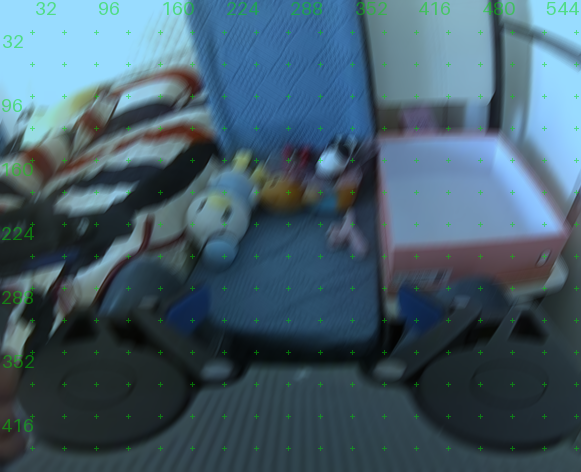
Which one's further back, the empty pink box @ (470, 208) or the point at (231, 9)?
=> the empty pink box @ (470, 208)
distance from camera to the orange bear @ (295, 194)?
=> 58.4 cm
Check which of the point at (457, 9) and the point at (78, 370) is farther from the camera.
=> the point at (457, 9)
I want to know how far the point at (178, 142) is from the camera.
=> 65.0 cm
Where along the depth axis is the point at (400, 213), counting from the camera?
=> 57.8 cm
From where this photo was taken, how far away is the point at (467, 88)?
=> 46.6 cm
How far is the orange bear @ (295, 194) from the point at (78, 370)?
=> 54.8 cm
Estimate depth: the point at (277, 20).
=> 42.8 cm
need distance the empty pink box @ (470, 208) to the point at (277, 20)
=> 53.9 cm
